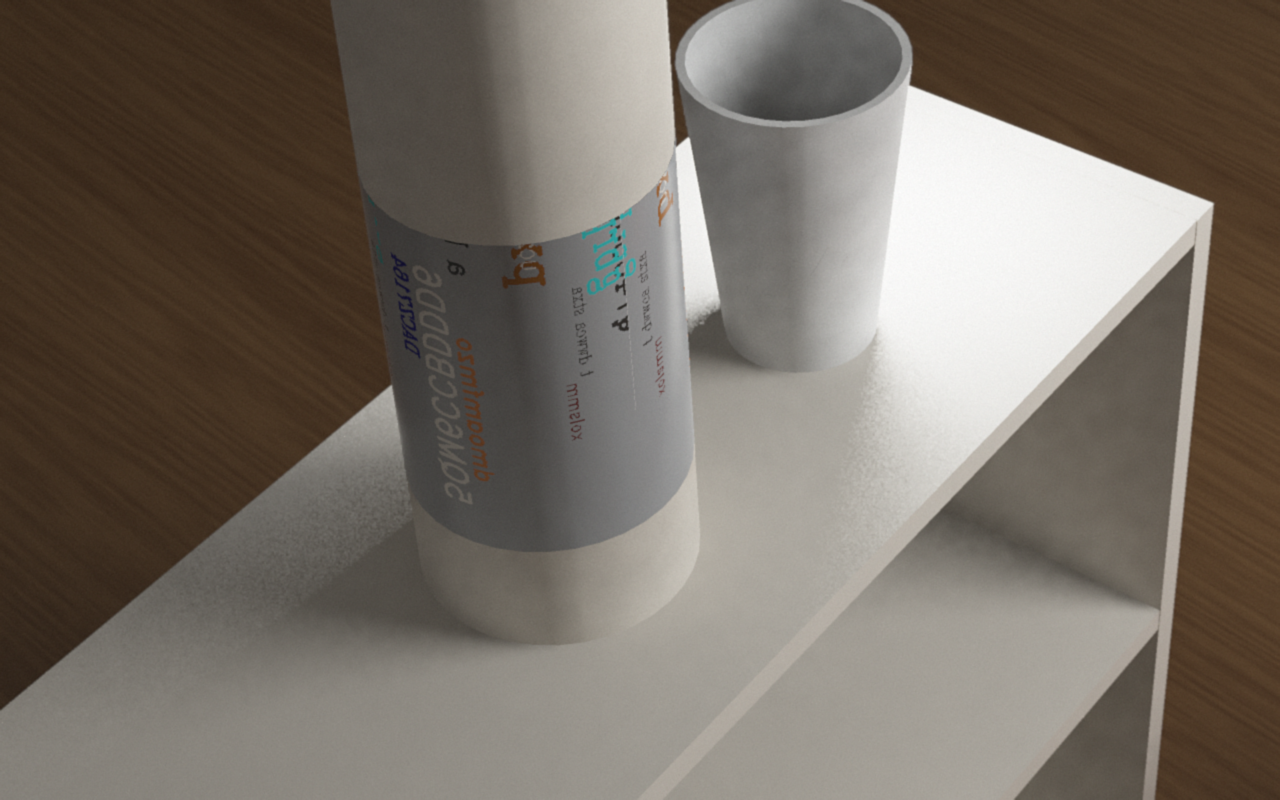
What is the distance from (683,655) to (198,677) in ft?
0.480

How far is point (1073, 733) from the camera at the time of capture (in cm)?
118.6

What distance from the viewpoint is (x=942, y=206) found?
987mm

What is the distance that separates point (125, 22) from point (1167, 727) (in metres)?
0.872

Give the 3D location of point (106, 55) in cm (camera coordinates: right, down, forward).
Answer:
(-34.5, -22.3, 180.3)

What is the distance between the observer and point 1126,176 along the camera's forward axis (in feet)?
3.258

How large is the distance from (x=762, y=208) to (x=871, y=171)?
36 millimetres

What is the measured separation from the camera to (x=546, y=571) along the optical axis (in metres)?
0.820

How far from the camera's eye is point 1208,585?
139.8 cm

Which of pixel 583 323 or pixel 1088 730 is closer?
pixel 583 323

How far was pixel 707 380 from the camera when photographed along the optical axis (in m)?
0.926

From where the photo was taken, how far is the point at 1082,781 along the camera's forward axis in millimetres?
1202

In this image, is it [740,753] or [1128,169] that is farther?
[1128,169]

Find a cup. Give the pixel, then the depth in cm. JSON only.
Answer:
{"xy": [796, 177], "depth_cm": 86.0}

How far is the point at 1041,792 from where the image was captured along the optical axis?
4.021 ft

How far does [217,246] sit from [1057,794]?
0.664 meters

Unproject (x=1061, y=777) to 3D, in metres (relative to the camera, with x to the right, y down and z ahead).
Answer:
(0.183, 0.164, 1.210)

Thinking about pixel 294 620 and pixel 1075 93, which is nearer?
pixel 294 620
